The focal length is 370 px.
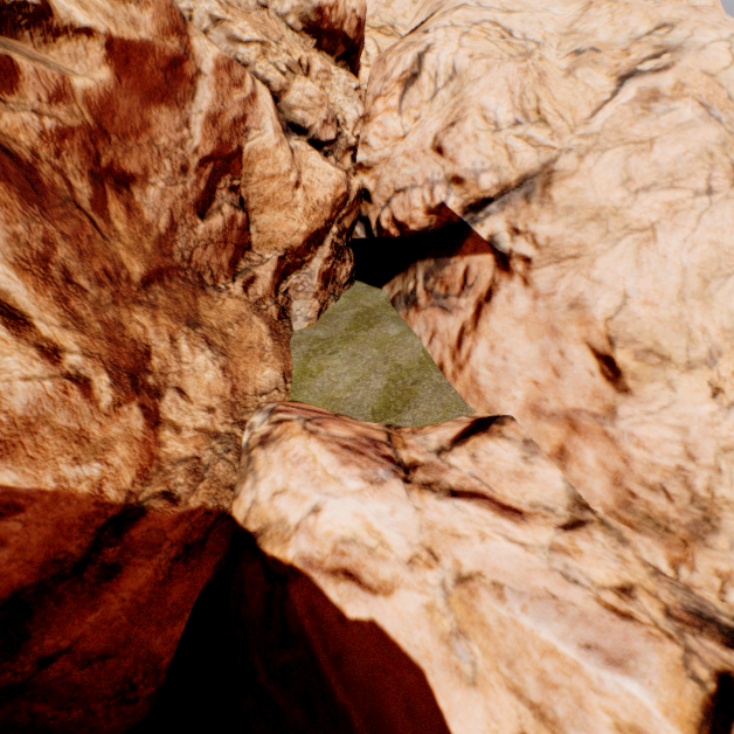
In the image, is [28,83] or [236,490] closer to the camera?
[28,83]

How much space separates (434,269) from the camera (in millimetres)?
13276

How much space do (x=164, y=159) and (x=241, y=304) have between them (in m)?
4.08

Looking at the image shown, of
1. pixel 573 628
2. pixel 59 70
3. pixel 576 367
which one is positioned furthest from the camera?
pixel 576 367

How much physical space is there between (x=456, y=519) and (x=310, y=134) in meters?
11.9

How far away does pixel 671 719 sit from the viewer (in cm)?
574

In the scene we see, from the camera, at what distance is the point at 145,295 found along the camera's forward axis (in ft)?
23.1

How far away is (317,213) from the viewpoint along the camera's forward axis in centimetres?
1190

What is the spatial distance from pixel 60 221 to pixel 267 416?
564cm

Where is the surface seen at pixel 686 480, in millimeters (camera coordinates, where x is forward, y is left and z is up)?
(7074, -6012, -2140)

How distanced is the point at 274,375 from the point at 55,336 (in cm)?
635

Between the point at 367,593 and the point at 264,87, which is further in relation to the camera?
the point at 264,87

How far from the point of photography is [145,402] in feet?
21.1

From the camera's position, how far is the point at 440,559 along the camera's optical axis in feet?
23.6

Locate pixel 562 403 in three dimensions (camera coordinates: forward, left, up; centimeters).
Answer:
(886, -462, -87)

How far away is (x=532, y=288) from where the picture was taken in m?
9.56

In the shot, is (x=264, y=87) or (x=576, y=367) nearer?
(x=576, y=367)

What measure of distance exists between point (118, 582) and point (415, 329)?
11274 millimetres

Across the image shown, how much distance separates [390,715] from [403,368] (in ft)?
28.4

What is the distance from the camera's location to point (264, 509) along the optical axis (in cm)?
744

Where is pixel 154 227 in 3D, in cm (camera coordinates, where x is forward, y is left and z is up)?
(758, 431, 285)

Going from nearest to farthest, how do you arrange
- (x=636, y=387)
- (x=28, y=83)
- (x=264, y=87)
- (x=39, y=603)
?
(x=39, y=603) → (x=28, y=83) → (x=636, y=387) → (x=264, y=87)

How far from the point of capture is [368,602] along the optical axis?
20.9 feet
